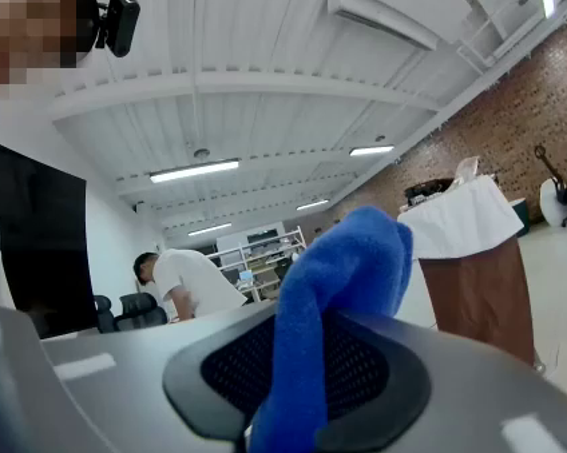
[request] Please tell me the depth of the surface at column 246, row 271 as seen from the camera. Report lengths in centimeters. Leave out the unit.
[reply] 479
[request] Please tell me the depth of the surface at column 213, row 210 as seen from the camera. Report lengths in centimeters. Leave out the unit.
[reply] 464
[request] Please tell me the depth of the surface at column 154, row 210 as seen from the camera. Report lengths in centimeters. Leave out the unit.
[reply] 412
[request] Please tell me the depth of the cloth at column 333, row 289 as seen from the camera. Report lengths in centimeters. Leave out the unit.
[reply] 9
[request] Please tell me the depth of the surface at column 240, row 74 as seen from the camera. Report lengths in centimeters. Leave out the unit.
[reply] 169
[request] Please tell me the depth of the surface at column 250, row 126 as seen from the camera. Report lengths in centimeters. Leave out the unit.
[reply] 260
